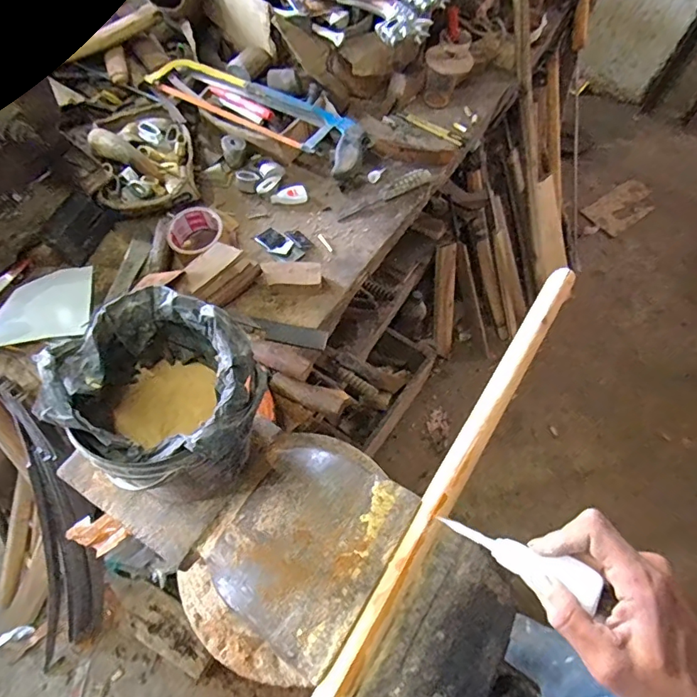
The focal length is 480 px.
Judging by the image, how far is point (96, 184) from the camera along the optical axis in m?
0.776

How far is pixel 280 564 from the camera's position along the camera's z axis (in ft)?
1.196

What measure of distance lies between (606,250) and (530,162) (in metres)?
0.711

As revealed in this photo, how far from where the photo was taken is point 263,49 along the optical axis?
2.950ft

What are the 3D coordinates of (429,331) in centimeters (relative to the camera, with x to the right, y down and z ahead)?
(25.4, -5.4, 152.2)

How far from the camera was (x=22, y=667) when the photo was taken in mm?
1127

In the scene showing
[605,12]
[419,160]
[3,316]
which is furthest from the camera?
[605,12]

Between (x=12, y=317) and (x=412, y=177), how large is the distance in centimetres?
67.3

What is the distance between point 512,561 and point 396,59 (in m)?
0.959

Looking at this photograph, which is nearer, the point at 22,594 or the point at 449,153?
the point at 449,153

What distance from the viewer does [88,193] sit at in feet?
2.475

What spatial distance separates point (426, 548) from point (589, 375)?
138.9 cm

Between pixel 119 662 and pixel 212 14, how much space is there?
142.8cm

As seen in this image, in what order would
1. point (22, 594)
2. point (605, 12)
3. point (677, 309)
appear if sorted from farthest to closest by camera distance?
point (605, 12) → point (677, 309) → point (22, 594)

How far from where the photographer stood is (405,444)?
4.692 feet

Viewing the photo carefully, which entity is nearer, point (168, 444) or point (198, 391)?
point (168, 444)

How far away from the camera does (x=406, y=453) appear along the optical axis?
142.6 centimetres

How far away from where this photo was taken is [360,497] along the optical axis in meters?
0.385

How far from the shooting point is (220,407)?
33.4cm

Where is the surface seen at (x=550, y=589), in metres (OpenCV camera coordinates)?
(0.124, 0.148, 0.297)

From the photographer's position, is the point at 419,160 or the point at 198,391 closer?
the point at 198,391

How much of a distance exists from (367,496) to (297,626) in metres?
0.103

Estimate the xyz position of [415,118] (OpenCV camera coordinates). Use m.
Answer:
(0.134, -0.461, 0.969)
